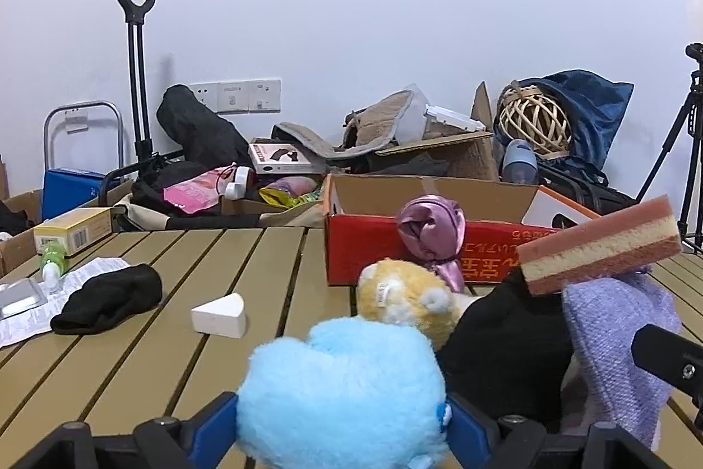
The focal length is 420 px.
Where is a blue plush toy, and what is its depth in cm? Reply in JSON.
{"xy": [348, 413], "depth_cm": 12.3}
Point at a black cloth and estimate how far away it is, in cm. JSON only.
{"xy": [115, 297], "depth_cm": 33.8}
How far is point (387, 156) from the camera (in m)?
0.71
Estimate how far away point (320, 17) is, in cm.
92.3
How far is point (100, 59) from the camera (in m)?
0.93
